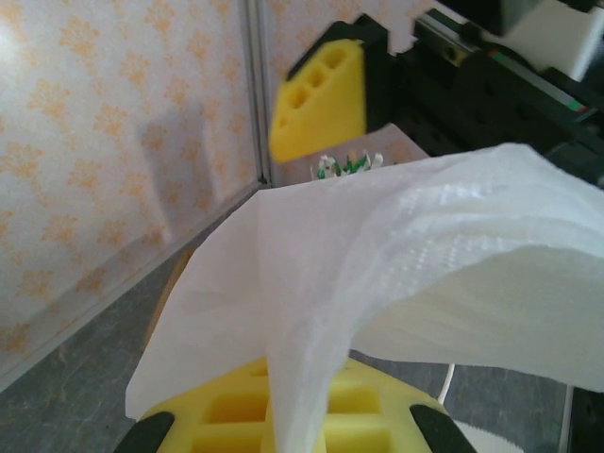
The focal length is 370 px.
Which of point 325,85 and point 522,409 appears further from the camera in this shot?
point 522,409

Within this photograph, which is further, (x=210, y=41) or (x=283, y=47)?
(x=283, y=47)

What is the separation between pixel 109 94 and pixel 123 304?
1.183ft

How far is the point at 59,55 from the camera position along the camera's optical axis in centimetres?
50.1

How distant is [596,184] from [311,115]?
11.3 centimetres

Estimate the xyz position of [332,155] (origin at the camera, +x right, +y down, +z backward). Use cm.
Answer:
(8.1, -16.5, -85.2)

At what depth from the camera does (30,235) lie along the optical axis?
55.3cm

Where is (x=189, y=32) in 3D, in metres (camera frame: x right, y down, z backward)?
(-0.193, -0.348, -0.657)

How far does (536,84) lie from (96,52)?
59.2 centimetres

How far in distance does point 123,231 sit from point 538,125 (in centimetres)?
69.6

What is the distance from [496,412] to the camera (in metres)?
0.520

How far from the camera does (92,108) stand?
56.3 centimetres

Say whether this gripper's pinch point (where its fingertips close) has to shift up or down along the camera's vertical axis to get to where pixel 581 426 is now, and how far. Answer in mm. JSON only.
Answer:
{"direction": "down", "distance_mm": 206}

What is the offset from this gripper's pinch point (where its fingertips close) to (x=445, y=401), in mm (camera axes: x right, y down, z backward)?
(214, 218, -440)

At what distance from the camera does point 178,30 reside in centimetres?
63.8

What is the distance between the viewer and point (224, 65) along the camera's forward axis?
0.754 meters

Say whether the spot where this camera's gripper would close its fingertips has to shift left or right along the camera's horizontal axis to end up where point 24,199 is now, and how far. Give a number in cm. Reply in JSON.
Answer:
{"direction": "left", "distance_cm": 39.3}

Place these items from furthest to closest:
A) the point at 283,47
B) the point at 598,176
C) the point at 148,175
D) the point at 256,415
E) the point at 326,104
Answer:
the point at 283,47 → the point at 148,175 → the point at 326,104 → the point at 598,176 → the point at 256,415

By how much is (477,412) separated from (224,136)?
0.700 m

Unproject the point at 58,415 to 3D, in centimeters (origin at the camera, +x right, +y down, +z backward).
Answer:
(-34.0, 26.9, -52.5)

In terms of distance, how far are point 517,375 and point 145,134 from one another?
729mm

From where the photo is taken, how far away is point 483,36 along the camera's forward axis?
154 millimetres

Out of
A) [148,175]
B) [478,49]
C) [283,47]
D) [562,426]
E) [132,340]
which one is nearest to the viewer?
[478,49]

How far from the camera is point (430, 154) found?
0.198m

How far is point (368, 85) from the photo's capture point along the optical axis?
7.15 inches

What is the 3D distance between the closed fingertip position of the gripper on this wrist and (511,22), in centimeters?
13.1
